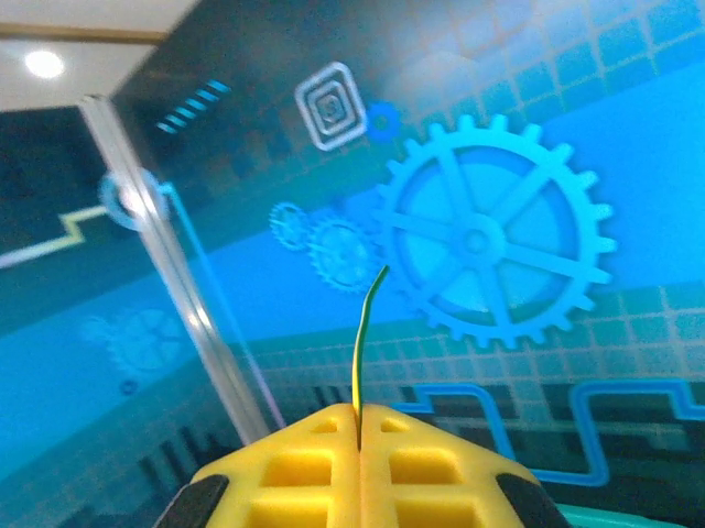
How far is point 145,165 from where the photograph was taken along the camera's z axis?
2.698 feet

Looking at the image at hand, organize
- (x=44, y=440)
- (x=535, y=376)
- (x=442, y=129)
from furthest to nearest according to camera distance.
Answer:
1. (x=44, y=440)
2. (x=535, y=376)
3. (x=442, y=129)

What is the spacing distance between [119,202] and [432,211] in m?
0.62

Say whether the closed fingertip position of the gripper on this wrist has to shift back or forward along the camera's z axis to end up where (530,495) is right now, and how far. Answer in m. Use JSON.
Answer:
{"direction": "back", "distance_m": 0.034}

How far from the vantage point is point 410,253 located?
0.57 meters

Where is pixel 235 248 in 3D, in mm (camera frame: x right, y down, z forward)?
(-212, -37, 771)

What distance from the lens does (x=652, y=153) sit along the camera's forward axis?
0.39m

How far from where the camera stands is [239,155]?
680mm

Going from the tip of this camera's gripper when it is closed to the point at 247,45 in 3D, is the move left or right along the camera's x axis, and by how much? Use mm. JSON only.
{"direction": "left", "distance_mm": 149}

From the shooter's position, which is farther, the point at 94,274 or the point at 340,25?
the point at 94,274

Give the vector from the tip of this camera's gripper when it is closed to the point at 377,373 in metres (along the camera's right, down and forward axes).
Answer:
(0.036, 0.133, 0.595)

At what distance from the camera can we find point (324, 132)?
57.8 cm

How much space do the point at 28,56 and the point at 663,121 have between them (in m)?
2.99

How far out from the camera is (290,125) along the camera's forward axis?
0.61 meters

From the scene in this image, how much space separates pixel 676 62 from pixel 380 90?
0.943ft

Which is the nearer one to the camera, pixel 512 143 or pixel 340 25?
pixel 512 143

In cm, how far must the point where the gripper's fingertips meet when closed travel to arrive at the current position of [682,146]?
42.5

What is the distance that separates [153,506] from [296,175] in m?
0.64

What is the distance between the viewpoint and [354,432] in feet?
0.25

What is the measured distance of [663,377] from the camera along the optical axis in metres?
0.45

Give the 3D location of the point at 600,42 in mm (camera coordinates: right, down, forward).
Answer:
(219, -201, 379)

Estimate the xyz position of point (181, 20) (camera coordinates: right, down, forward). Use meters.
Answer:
(-0.259, -0.373, 0.640)

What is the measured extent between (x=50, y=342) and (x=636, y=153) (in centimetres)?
84.7

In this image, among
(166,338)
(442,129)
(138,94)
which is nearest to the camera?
(442,129)

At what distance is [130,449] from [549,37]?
34.12 inches

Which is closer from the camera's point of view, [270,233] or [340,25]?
[340,25]

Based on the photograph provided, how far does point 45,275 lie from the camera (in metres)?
0.71
